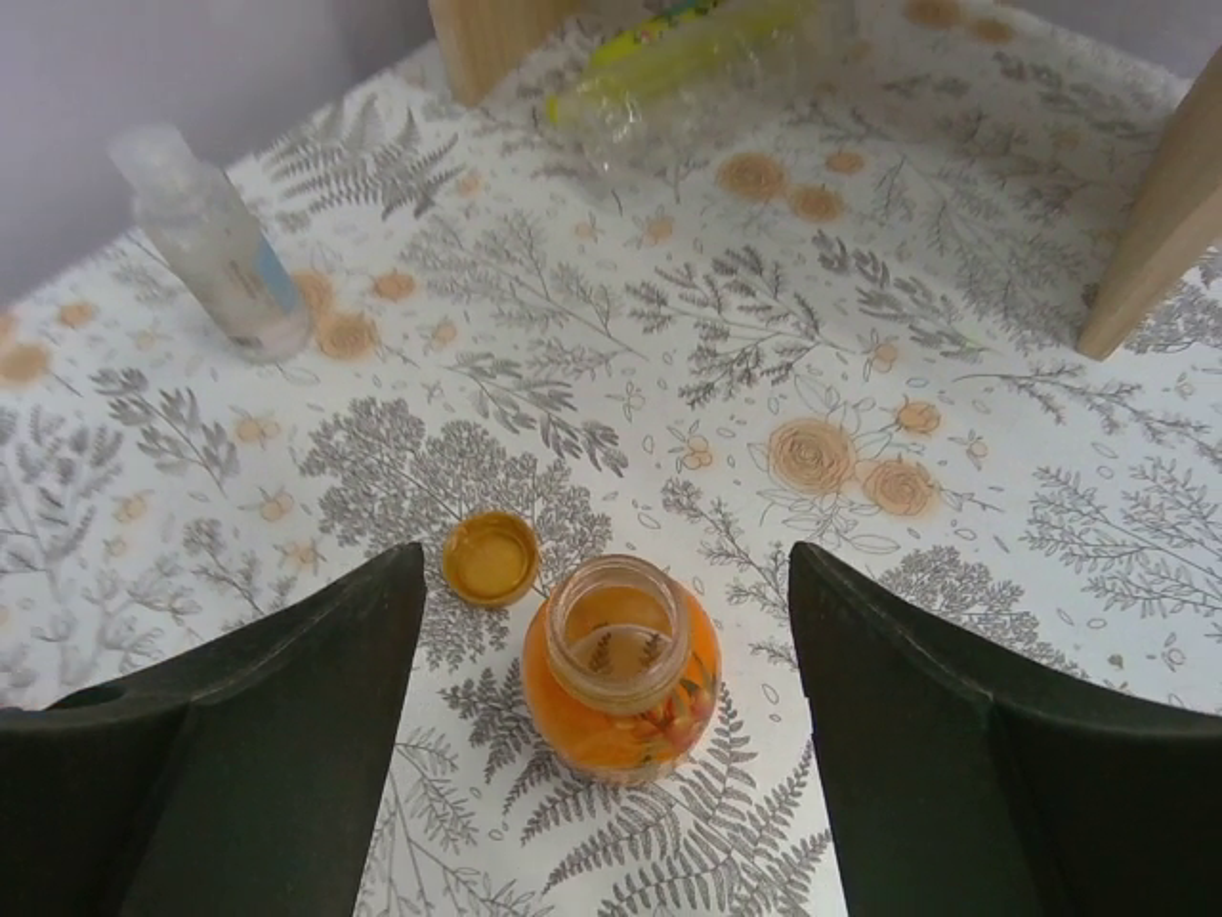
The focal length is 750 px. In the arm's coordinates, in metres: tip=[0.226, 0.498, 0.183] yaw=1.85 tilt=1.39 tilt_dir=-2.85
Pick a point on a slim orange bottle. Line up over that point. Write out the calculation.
Slim orange bottle: pixel (621, 658)
Going straight down, the gripper lands at: (631, 725)
Error right in the image ≈ -0.003 m
Error up in the image ≈ 0.024 m
Image right, in the arm's axes = (cos(yaw), sin(yaw)) = (cos(1.85), sin(1.85)) = (-0.276, 0.961)
Image up, in the arm's axes = (-sin(yaw), cos(yaw)) = (-0.961, -0.276)
Move = error right · image right + error up · image up = -0.003 · (-0.276, 0.961) + 0.024 · (-0.961, -0.276) = (-0.022, -0.010) m
Target = tip + move = (0.226, 0.498) + (-0.022, -0.010) = (0.204, 0.488) m
Distance to move = √((-0.022)² + (-0.010)²) = 0.024 m
Lined up already (within 0.02 m)? 0.024 ≥ 0.02, so no
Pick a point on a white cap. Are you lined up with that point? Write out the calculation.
White cap: pixel (149, 153)
Going straight down, the gripper lands at: (631, 725)
Error right in the image ≈ -0.180 m
Error up in the image ≈ 0.189 m
Image right, in the arm's axes = (cos(yaw), sin(yaw)) = (cos(1.85), sin(1.85)) = (-0.276, 0.961)
Image up, in the arm's axes = (-sin(yaw), cos(yaw)) = (-0.961, -0.276)
Move = error right · image right + error up · image up = -0.180 · (-0.276, 0.961) + 0.189 · (-0.961, -0.276) = (-0.132, -0.225) m
Target = tip + move = (0.226, 0.498) + (-0.132, -0.225) = (0.094, 0.273) m
Distance to move = √((-0.132)² + (-0.225)²) = 0.261 m
Lined up (within 0.02 m)? 0.261 ≥ 0.02, so no
